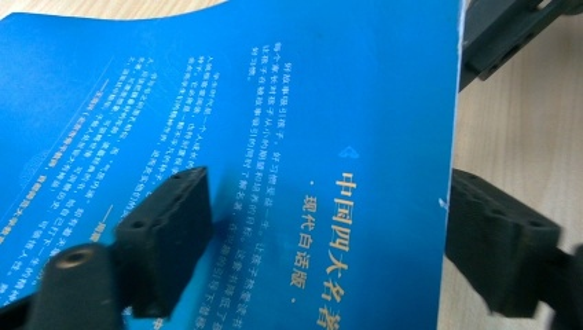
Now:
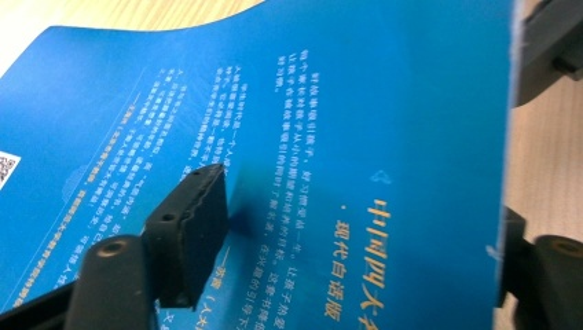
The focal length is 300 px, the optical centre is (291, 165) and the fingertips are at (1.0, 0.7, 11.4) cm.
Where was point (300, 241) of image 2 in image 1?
[268, 218]
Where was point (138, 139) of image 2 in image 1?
[105, 124]
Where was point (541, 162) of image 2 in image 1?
[483, 154]
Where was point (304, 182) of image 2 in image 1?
[274, 162]
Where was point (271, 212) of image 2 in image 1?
[240, 192]
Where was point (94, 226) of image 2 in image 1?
[54, 210]
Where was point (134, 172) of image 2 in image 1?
[99, 157]
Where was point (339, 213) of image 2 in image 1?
[308, 188]
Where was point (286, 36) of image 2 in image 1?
[261, 28]
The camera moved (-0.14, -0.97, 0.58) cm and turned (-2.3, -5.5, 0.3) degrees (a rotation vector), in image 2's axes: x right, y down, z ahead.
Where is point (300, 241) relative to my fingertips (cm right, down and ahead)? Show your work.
Same point in image 1: (268, 218)
Lens distortion: small
Without the rotation = (268, 218) rotated by (2.3, 5.5, -0.3) degrees = (297, 206)
Shift in y = 206 − 241 = -35 px
Pixels from centre = 206 − 165 = 41 px
Depth = (focal length × move down − pixels from centre × move ahead) ÷ shift = (300 × (-0.97) − 41 × 0.58) ÷ (-35) = (-291 − 23.78) ÷ (-35) = -314.78 ÷ (-35) = 9.0 cm
Right of the camera = (x − centre x) × depth ÷ focal length = (300 − 291) × 9.0 ÷ 300 = 0.3 cm
Down from the camera = (y − centre y) × depth ÷ focal length = (241 − 165) × 9.0 ÷ 300 = 2.3 cm
From the fingertips = (right, down, depth) − fingertips = (0.3, 2.3, 9.0) − (1.0, 0.7, 11.4) = (-0.7, 1.6, -2.4) cm
Between the fingers? maybe
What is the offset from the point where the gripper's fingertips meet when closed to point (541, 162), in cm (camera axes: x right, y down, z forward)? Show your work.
Same point in image 1: (483, 154)
Lens distortion: small
Without the rotation = (483, 154) rotated by (2.3, 5.5, -0.3) degrees = (527, 140)
Shift in y = 140 − 162 = -22 px
Pixels from centre = 140 − 165 = -25 px
Depth = (focal length × move down − pixels from centre × move ahead) ÷ shift = (300 × (-0.97) − (-25) × 0.58) ÷ (-22) = (-291 − (-14.5)) ÷ (-22) = -276.5 ÷ (-22) = 12.6 cm
Right of the camera = (x − centre x) × depth ÷ focal length = (541 − 291) × 12.6 ÷ 300 = 10.5 cm
Down from the camera = (y − centre y) × depth ÷ focal length = (162 − 165) × 12.6 ÷ 300 = -0.1 cm
From the fingertips = (right, down, depth) − fingertips = (10.5, -0.1, 12.6) − (1.0, 0.7, 11.4) = (9.5, -0.8, 1.2) cm
Between the fingers? no
